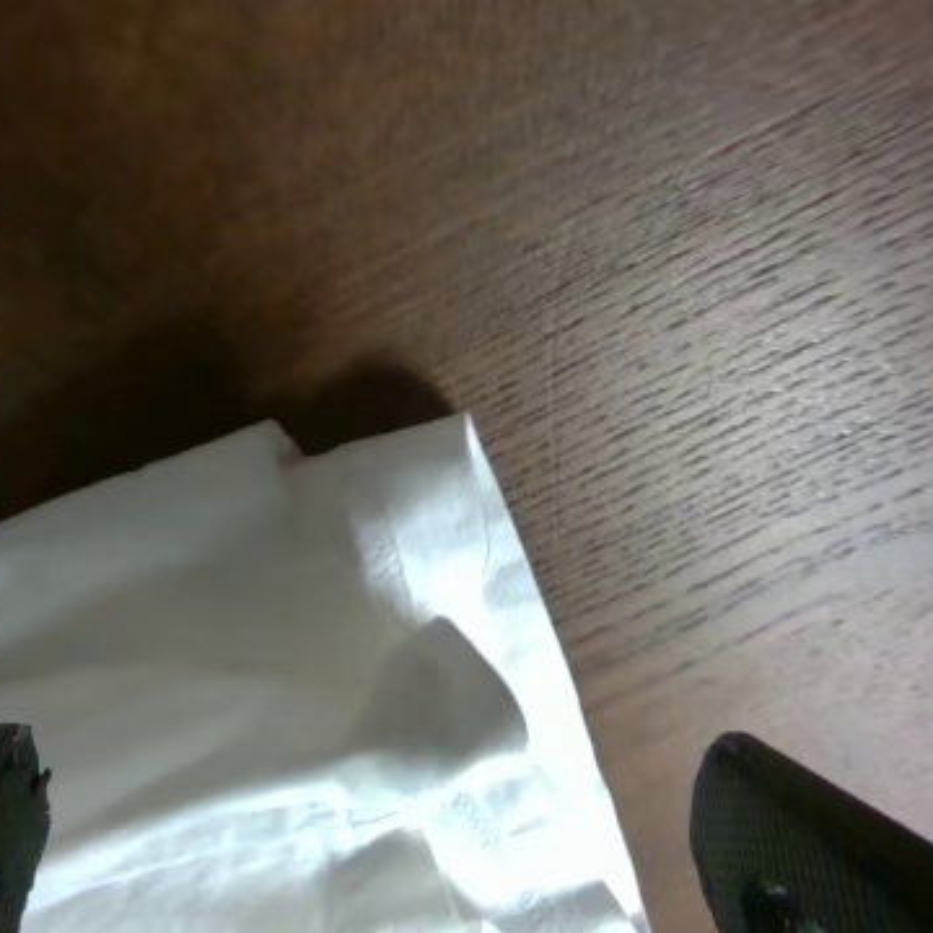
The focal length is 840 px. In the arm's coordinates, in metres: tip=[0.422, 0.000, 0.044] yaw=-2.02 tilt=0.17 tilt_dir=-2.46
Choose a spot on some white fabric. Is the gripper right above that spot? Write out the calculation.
White fabric: at (252, 623)
Where the gripper would land: (326, 545)
Gap right in the picture ≈ -0.013 m
Gap up in the picture ≈ -0.015 m
Picture right, in the arm's axes = (cos(yaw), sin(yaw)) = (cos(-2.02), sin(-2.02)) = (-0.434, -0.901)
Picture up, in the arm's axes = (-sin(yaw), cos(yaw)) = (0.901, -0.434)
Move = gap right × picture right + gap up × picture up = -0.013 × (-0.434, -0.901) + (-0.015) × (0.901, -0.434) = (-0.008, 0.018) m
Goal = tip + move = (0.422, 0.000) + (-0.008, 0.018) = (0.414, 0.018) m
Length of the move = √((-0.008)² + 0.018²) = 0.01970 m
Lined up (within 0.02 m)? 0.01970 < 0.02, so yes
